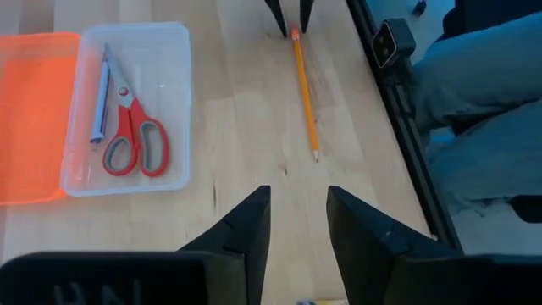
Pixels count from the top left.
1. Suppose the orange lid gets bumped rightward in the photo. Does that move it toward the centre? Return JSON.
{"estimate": "yes"}
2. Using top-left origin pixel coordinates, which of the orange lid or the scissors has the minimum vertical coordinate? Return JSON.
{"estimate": "the orange lid"}
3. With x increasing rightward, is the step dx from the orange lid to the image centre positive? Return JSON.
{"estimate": "yes"}
